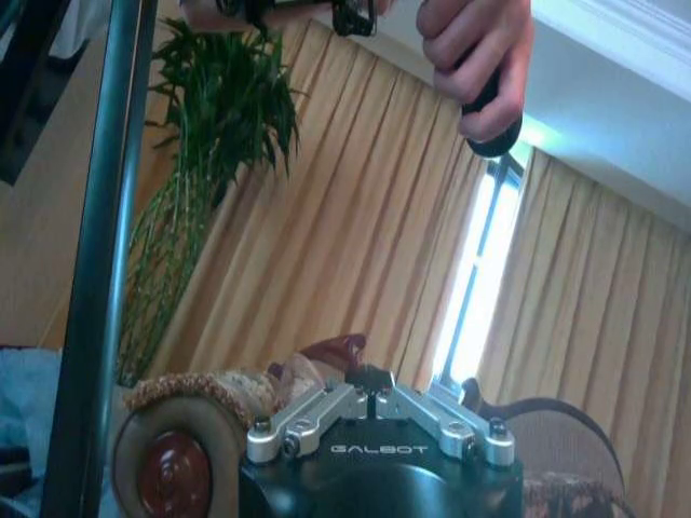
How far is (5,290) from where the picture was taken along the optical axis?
1.724m

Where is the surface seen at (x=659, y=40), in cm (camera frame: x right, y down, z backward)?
(165.6, -89.8, -189.4)

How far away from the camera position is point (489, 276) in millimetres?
2547

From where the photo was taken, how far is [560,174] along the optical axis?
264.3 centimetres

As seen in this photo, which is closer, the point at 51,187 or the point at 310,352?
the point at 310,352

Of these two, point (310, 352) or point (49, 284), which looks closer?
point (310, 352)

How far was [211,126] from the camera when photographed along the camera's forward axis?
165.1cm

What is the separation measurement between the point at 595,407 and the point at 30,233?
11.514 feet

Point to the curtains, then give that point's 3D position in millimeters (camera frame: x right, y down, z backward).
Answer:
(380, 286), at (193, 117, -2332)

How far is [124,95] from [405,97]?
2.605m

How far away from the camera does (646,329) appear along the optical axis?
8.334ft

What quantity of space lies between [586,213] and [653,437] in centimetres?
129.5

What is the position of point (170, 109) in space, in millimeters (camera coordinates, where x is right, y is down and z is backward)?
(-908, -576, -1751)

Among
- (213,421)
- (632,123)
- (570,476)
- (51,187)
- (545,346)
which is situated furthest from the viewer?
(545,346)

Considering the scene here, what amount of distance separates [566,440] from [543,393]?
2.289 ft

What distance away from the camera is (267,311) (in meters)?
2.239

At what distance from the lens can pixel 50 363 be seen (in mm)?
1149

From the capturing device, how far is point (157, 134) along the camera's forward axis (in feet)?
7.479
